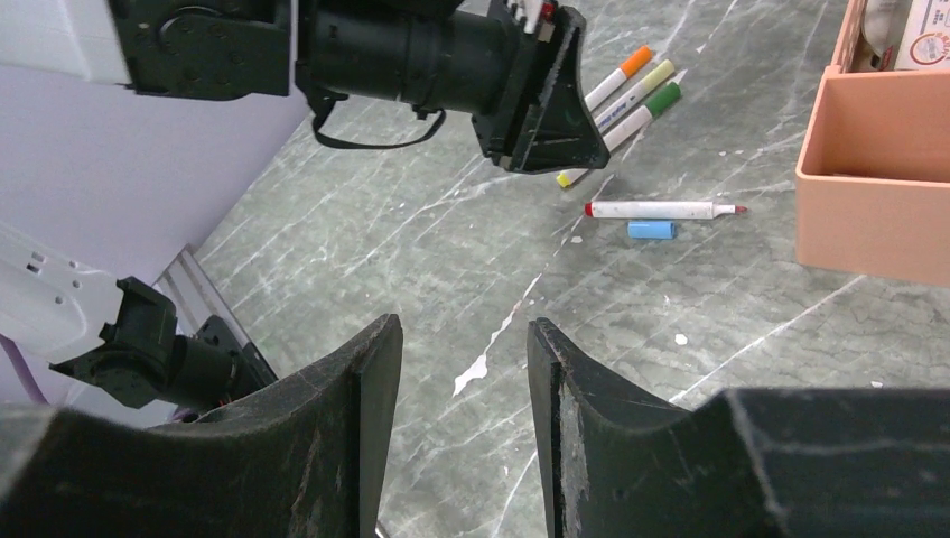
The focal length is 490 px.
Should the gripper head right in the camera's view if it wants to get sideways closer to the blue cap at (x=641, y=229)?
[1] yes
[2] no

1

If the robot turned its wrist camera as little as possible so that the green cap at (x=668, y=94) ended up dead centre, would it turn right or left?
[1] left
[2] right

2

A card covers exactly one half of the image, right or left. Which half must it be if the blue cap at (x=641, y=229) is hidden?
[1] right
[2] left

1

